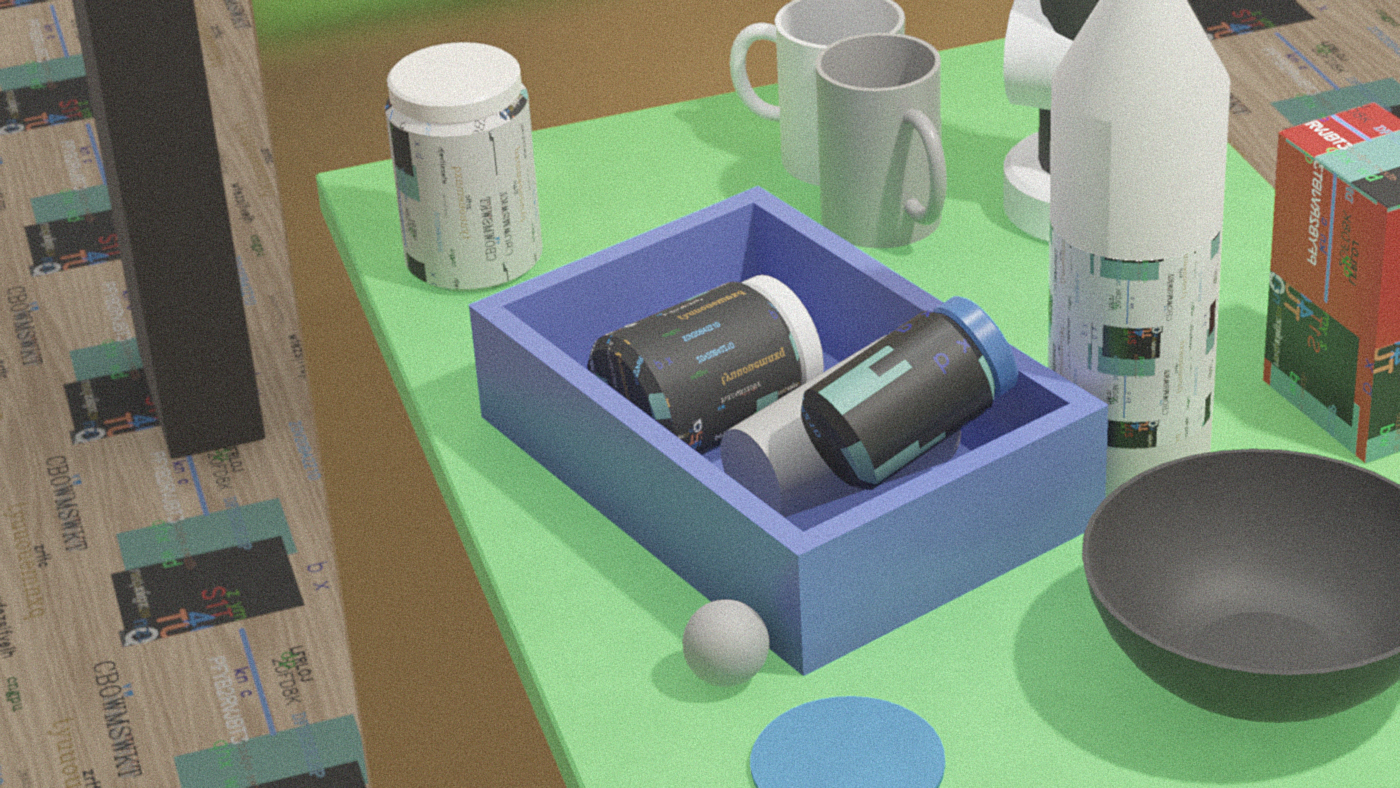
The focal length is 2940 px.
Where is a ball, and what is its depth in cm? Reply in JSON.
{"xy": [725, 643], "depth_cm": 142.4}
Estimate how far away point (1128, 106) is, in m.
1.427
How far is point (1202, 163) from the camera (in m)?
1.449
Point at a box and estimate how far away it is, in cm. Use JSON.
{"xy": [1338, 278], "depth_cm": 155.0}
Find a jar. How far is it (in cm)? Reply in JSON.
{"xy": [463, 167], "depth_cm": 172.2}
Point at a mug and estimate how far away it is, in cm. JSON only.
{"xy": [880, 139], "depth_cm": 175.1}
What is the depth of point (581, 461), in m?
1.575
